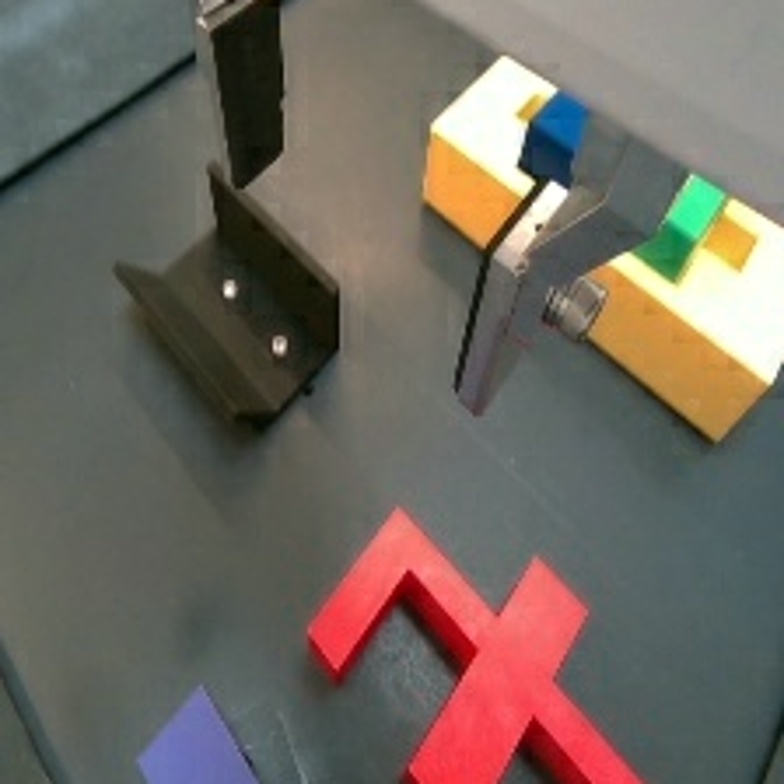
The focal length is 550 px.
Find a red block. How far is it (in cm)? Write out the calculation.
Pixel: (505, 694)
Endpoints: (424, 738), (580, 626)
Span in the image = sqrt((580 - 424)^2 + (738 - 626)^2) = 192 px
Real span: about 8.6 cm
Depth = focal length * real span / span in the image = 550 * 8.6 / 192 = 24.6 cm
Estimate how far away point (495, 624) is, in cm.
26.1
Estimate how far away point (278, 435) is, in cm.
34.0
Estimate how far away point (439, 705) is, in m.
0.274
